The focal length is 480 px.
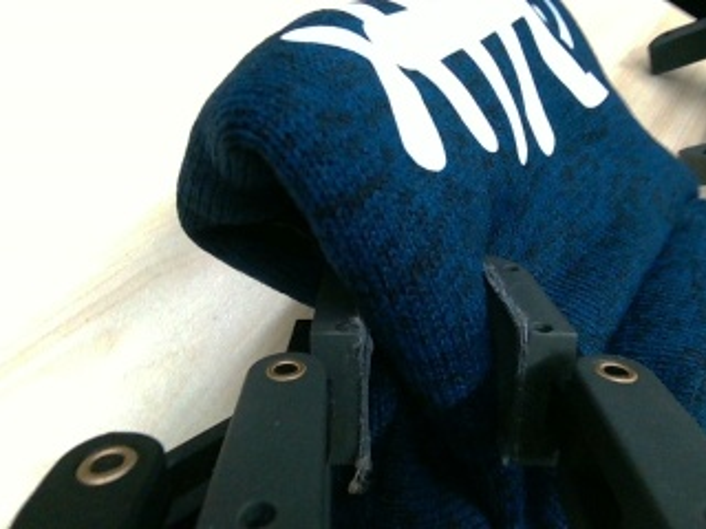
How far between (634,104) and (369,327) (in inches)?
10.89

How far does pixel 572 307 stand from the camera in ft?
0.430

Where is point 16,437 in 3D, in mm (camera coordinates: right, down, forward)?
(-92, 47, 135)

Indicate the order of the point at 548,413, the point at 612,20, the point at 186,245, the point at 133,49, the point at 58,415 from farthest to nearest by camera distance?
the point at 612,20 > the point at 133,49 > the point at 186,245 > the point at 58,415 > the point at 548,413

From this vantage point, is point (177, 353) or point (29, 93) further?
point (29, 93)

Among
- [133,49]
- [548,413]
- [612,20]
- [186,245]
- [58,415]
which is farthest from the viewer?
[612,20]

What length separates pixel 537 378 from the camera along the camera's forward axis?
0.248ft

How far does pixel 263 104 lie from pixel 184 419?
107 millimetres

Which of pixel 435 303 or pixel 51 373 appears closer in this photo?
pixel 435 303

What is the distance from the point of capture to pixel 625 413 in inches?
2.31

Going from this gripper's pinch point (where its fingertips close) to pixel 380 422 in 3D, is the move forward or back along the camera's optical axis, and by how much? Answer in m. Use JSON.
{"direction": "back", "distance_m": 0.025}

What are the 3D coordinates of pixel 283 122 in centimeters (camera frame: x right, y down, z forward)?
(-1.0, -2.2, 7.4)

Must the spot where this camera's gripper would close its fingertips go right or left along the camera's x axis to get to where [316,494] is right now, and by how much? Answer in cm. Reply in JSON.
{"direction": "left", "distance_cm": 2.0}

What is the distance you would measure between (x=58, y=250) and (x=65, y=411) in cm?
5.4

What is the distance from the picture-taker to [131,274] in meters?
0.164

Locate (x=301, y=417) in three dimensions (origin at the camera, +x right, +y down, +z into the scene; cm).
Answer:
(-0.6, 1.9, 6.1)

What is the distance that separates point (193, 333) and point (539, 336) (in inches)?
4.62

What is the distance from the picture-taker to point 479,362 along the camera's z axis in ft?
0.279

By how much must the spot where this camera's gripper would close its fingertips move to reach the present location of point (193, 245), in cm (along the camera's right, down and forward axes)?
(-7.3, -1.4, 6.1)

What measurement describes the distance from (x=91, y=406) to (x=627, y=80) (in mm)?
326

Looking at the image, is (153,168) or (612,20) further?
(612,20)

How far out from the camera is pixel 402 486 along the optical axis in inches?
3.49

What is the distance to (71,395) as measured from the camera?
0.143m

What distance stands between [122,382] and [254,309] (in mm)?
45

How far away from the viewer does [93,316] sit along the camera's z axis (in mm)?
155

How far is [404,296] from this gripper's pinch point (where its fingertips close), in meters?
0.034

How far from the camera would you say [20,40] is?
0.672 ft
